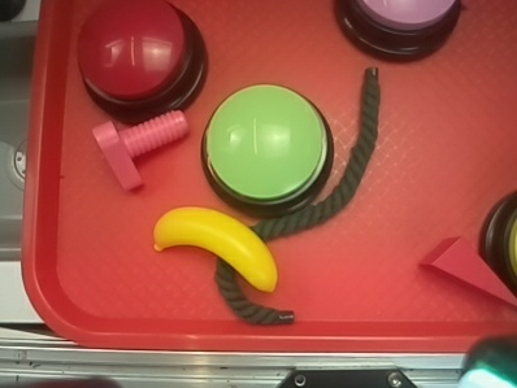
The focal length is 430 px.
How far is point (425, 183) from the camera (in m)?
0.286
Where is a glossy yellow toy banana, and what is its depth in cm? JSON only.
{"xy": [218, 245], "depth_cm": 26.0}
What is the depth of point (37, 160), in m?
0.272
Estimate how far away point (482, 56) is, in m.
0.291
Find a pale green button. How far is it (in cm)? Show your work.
Location: (265, 144)
Edge pixels: (213, 117), (320, 170)
Span in the image = sqrt((320 - 213)^2 + (170 - 117)^2) = 119 px
Actual span ≈ 7.2 cm
Distance = focal length * actual span / span in the image = 430 * 7.2 / 119 = 26.0 cm
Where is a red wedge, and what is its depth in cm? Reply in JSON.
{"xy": [468, 267], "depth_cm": 26.8}
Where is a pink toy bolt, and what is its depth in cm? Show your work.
Location: (138, 144)
Edge pixels: (107, 162), (187, 122)
Span in the image = sqrt((187 - 107)^2 + (162 - 122)^2) = 89 px
Actual span ≈ 5.6 cm
Distance = focal length * actual span / span in the image = 430 * 5.6 / 89 = 27.1 cm
